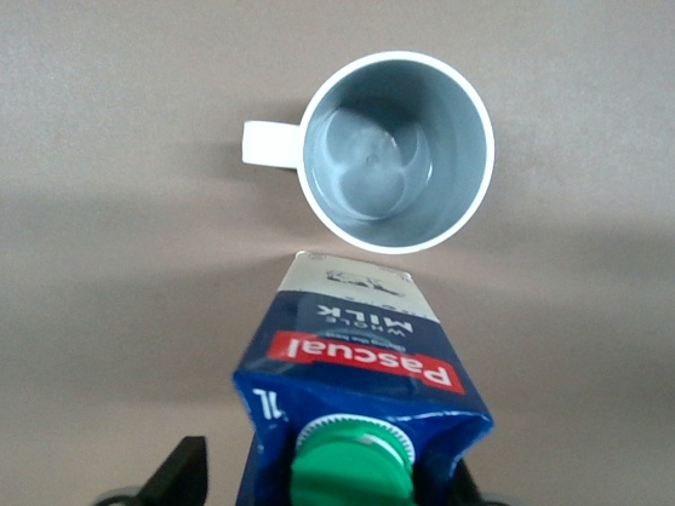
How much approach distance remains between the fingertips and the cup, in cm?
13.4 centimeters
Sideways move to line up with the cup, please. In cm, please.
3.5 centimeters to the right
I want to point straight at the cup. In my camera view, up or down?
up
